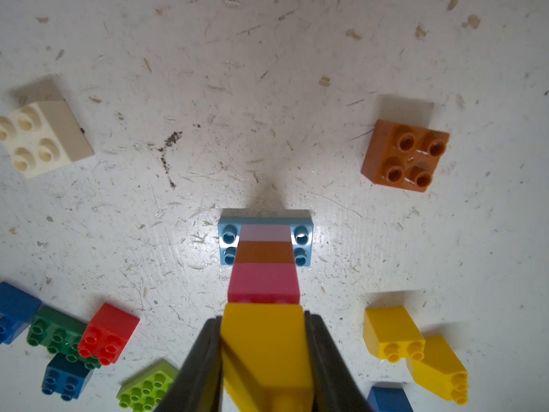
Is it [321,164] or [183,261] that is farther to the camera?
[183,261]

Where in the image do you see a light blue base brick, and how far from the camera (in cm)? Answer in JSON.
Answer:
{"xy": [302, 245], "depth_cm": 15.9}

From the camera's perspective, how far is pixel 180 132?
13.9cm

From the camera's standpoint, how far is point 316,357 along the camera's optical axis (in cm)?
7.2

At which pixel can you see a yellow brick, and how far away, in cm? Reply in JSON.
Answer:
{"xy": [264, 342], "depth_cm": 8.1}

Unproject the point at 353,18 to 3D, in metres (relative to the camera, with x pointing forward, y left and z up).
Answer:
(0.124, -0.042, 0.093)

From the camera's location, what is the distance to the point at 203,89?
131 mm

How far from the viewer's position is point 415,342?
17.0 centimetres

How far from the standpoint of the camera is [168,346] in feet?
0.674

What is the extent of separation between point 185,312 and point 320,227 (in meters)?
0.130

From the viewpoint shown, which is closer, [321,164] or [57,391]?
[321,164]

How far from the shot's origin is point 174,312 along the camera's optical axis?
0.191 meters

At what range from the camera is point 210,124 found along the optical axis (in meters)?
0.138

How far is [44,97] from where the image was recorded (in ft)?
0.417

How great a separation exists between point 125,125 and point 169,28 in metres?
0.058

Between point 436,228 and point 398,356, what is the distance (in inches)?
3.47

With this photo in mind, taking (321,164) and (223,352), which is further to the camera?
(321,164)

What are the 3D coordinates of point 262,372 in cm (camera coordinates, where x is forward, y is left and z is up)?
(7.5, 0.4, -5.0)

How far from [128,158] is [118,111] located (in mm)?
26
